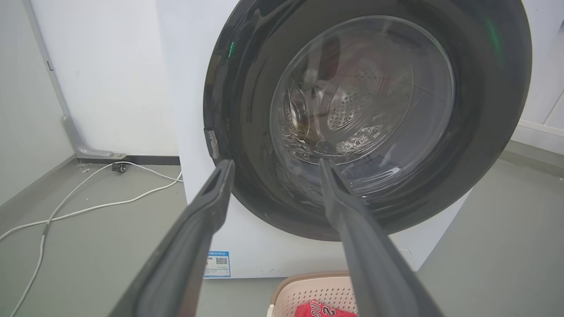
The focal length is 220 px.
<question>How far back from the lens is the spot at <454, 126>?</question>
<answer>36.7 centimeters</answer>
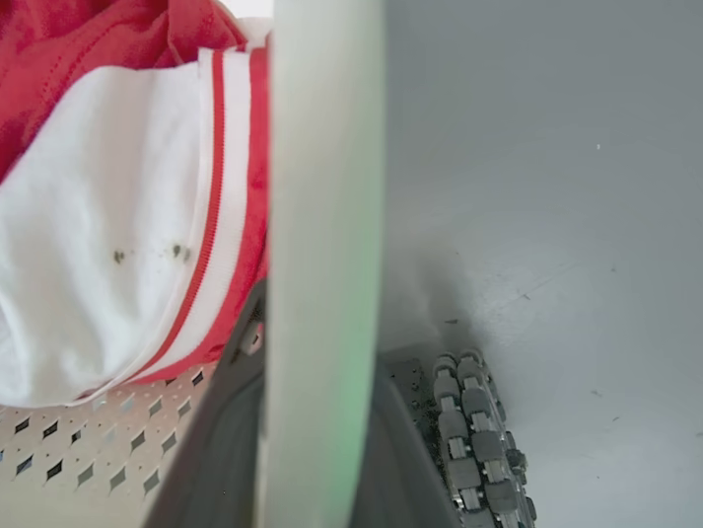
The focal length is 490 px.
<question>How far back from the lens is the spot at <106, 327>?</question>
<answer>15.6 centimeters</answer>
